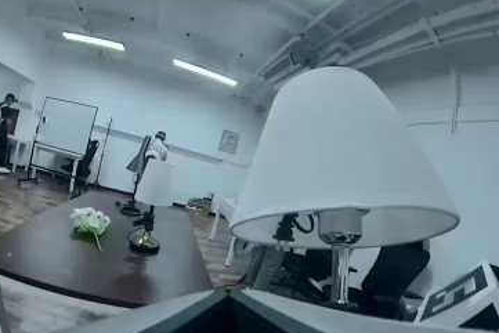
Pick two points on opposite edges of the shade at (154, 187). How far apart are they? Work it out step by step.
Physical span ~ 17.5 cm
Endpoints: (154, 159), (154, 205)
Apparent span = 205 - 159 = 46 px
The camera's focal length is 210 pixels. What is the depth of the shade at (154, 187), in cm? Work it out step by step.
Depth = focal length * physical span / apparent span = 210 * 17.5 / 46 = 79.9 cm
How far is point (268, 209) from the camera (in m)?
0.137
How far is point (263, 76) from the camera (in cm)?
321.7
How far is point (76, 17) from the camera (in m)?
2.706
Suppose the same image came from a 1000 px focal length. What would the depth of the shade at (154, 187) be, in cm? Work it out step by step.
Depth = focal length * physical span / apparent span = 1000 * 17.5 / 46 = 380.4 cm
